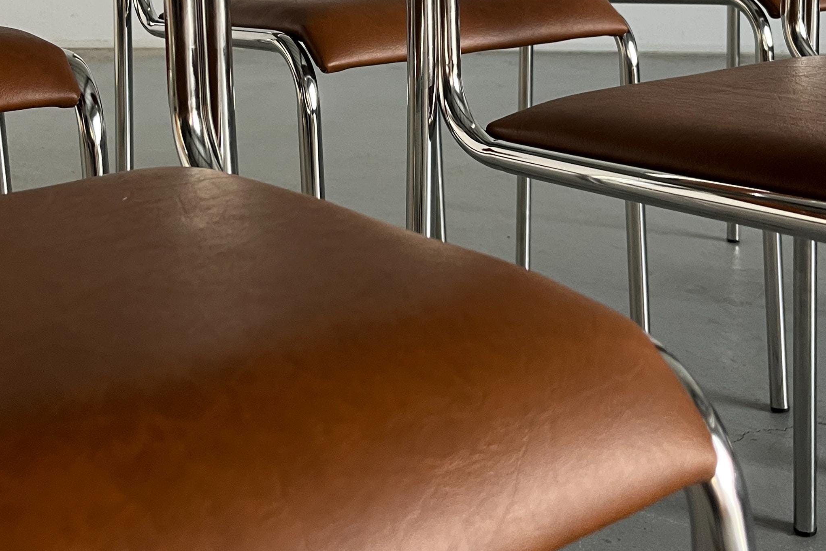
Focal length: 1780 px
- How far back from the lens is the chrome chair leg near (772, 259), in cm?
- roughly 177.9 centimetres
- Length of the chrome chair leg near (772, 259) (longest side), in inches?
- roughly 15.6 inches
